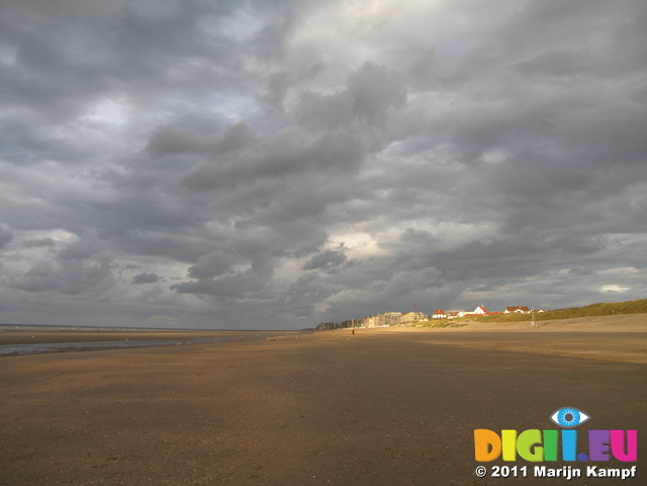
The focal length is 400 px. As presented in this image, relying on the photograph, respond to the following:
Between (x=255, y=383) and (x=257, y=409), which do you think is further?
(x=255, y=383)

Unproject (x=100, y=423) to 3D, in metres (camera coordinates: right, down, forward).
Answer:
(-5.19, 4.20, 9.26)

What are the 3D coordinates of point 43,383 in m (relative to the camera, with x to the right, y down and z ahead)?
(-10.93, 5.47, 15.53)

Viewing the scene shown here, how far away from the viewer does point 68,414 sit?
1022cm

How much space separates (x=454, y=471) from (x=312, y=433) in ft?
10.1

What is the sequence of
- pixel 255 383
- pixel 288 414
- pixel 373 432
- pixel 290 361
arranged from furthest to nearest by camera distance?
pixel 290 361
pixel 255 383
pixel 288 414
pixel 373 432

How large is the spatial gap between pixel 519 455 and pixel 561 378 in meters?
8.62

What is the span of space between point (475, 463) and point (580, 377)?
9.94m

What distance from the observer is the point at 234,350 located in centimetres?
3422

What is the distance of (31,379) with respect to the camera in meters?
16.8

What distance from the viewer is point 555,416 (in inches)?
348

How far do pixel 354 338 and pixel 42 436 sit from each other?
55.1 meters

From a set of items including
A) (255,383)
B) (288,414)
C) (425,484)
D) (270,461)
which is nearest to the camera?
(425,484)

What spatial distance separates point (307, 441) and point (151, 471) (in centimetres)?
279

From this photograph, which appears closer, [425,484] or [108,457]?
[425,484]

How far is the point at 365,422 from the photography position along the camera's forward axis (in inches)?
349

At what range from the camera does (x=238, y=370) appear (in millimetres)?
19203

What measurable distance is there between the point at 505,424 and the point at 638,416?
3.02 meters

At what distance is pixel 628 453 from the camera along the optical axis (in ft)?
21.9

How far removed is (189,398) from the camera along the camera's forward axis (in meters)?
12.1

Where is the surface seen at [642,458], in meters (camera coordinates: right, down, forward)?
(5.12, 3.45, 6.38)

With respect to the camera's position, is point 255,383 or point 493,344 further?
point 493,344

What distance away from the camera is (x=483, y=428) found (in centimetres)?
809
